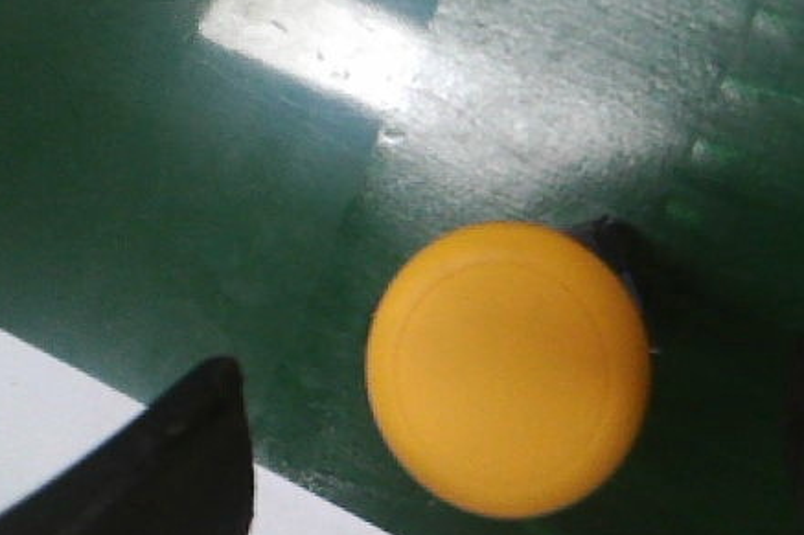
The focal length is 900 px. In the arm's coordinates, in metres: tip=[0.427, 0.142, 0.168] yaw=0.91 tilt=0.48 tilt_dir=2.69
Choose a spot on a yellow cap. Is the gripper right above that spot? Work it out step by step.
Yellow cap: at (508, 366)
Spot straight below the gripper: (530, 418)
Gap right in the picture ≈ -0.001 m
Gap up in the picture ≈ 0.007 m
Picture right, in the arm's axes = (cos(yaw), sin(yaw)) = (cos(0.91), sin(0.91)) = (0.614, 0.790)
Picture up, in the arm's axes = (-sin(yaw), cos(yaw)) = (-0.790, 0.614)
Move = gap right * picture right + gap up * picture up = -0.001 * (0.614, 0.790) + 0.007 * (-0.790, 0.614) = (-0.006, 0.004) m
Target = tip + move = (0.427, 0.142) + (-0.006, 0.004) = (0.421, 0.146) m
Length of the move = sqrt((-0.006)^2 + 0.004^2) = 0.007 m
Lined up (within 0.02 m)? 0.007 < 0.02, so yes
